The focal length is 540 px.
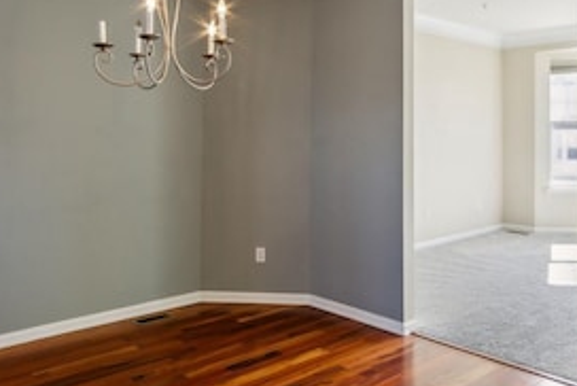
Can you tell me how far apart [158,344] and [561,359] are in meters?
2.42

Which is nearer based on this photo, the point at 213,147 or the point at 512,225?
the point at 213,147

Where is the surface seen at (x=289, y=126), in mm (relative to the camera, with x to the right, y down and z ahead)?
(2, -546, 4235)

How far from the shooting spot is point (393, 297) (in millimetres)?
3836

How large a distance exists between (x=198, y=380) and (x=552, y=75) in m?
6.40

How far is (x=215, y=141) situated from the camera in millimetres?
4304

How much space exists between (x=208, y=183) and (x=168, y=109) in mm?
682

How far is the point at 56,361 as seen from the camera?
10.7ft

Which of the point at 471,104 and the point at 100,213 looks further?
the point at 471,104

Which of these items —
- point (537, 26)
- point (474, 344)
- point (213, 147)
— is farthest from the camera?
point (537, 26)

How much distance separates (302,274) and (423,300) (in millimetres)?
1040

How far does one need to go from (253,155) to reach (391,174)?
3.69 feet

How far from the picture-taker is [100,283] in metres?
3.84

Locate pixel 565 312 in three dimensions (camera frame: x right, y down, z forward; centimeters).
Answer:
(202, 84, 421)

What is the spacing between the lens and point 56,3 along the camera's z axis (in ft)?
11.2

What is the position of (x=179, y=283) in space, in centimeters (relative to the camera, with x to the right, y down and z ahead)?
(-85, 67, 428)

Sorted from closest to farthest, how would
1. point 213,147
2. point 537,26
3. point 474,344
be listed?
point 474,344
point 213,147
point 537,26

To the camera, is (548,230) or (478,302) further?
(548,230)

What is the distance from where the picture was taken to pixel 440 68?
22.0ft

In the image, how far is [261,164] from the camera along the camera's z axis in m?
4.29

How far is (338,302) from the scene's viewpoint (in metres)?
4.18

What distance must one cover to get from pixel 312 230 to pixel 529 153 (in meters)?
4.58

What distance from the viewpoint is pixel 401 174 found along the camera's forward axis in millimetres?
3720
